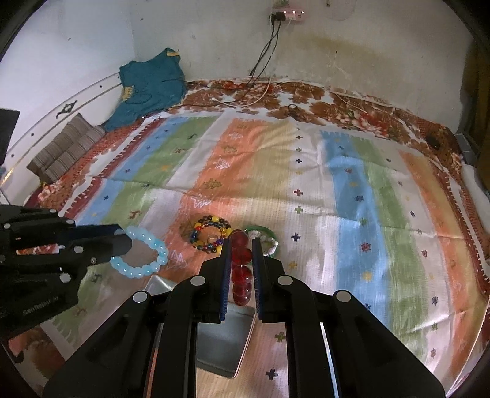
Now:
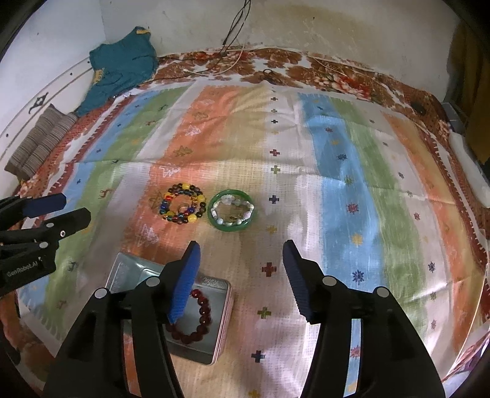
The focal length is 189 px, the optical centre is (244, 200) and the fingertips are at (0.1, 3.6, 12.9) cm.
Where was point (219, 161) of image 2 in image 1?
[247, 197]
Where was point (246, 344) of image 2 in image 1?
[261, 363]
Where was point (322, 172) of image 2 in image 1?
[340, 213]
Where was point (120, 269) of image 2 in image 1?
[152, 290]
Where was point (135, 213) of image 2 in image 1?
[166, 238]
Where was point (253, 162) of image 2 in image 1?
[279, 201]
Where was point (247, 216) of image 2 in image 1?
[271, 252]
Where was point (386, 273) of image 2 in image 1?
[392, 306]
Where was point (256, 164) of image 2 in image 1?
[281, 203]
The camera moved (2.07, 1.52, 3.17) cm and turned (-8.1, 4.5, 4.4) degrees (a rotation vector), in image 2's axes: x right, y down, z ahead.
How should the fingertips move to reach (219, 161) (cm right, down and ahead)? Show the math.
Match in image 1: (247, 197)
Lens distortion: too large to triangulate
Depth by eye ≈ 33.1 cm
Right of the camera ≈ -4.6 cm
Down from the camera ≈ -7.0 cm
From the fingertips = (right, down, depth) − fingertips = (-4.6, -7.0, 33.1) − (0.1, 3.6, 12.9) = (-4.7, -10.6, 20.2) cm
If I closed now, would that point be between the fingertips? no
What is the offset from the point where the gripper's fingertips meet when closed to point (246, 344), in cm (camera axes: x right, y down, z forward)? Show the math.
Match in image 1: (261, 363)
Lens distortion: too large to triangulate
Depth by eye ≈ 17.4 cm
Right of the camera ≈ 0.2 cm
Down from the camera ≈ 16.9 cm
From the fingertips = (right, down, depth) − fingertips = (0.2, 16.9, 17.4) − (0.1, 3.6, 12.9) = (0.1, 13.3, 4.5) cm
If I closed now, would that point be between the fingertips? no
